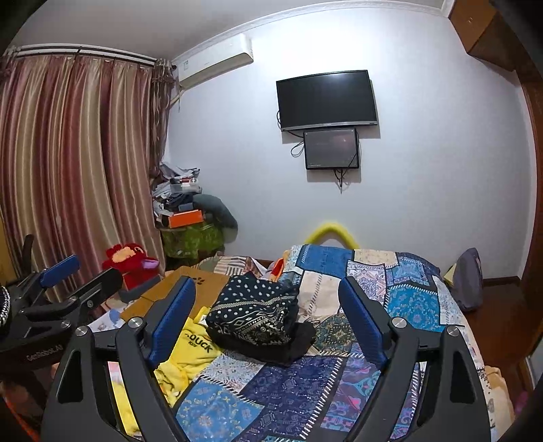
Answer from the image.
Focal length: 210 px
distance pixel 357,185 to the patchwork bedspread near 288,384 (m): 1.38
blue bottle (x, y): no blue bottle visible
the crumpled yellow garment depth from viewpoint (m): 0.47
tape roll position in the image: no tape roll visible
